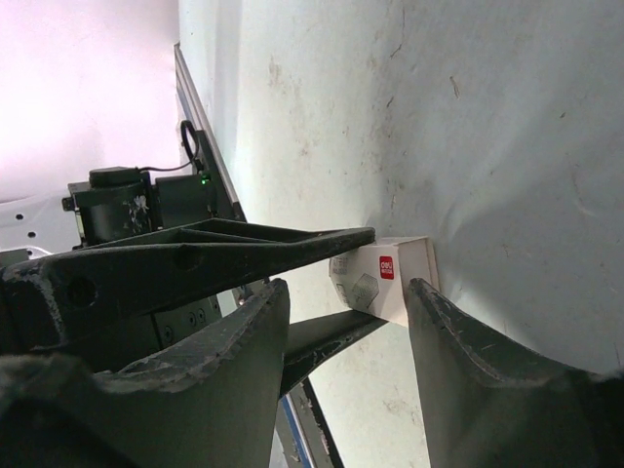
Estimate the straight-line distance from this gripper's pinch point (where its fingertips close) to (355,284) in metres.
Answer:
0.031

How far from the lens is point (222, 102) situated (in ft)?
1.430

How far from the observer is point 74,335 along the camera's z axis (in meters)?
0.115

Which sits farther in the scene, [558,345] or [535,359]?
[558,345]

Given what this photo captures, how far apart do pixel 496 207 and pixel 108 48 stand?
0.688 meters

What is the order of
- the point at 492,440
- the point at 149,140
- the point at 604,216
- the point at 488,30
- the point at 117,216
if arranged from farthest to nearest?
the point at 149,140 → the point at 117,216 → the point at 488,30 → the point at 604,216 → the point at 492,440

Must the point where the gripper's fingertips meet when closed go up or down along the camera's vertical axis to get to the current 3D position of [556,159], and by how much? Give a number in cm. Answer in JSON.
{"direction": "up", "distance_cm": 3.7}

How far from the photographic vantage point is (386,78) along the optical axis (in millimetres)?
162

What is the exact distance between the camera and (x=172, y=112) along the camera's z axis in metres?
0.756

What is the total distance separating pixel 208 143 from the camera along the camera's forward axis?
532 millimetres

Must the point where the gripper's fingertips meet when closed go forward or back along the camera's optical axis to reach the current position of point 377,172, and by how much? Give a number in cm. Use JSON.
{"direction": "forward", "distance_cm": 3.0}

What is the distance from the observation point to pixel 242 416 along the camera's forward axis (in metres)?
0.086

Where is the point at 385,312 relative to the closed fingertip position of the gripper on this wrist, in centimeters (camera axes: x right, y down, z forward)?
(1.6, 1.3, 1.3)

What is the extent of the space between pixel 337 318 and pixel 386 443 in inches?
3.04

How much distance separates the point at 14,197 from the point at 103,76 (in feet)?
0.936

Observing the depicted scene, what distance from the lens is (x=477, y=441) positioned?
6.4cm

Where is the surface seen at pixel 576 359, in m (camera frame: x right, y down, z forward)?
(0.069, 0.033, 0.103)

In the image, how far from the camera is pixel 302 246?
6.11 inches

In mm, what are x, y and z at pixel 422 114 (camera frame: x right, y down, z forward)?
(39, -42, 145)

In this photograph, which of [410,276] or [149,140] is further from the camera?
[149,140]

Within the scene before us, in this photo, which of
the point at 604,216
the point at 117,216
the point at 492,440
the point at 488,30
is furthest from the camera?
the point at 117,216

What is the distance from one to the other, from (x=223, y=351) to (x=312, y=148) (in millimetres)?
174

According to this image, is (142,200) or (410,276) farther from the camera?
(142,200)

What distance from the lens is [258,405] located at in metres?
0.100

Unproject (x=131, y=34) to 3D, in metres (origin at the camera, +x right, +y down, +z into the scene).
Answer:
(-0.266, -0.295, 0.641)
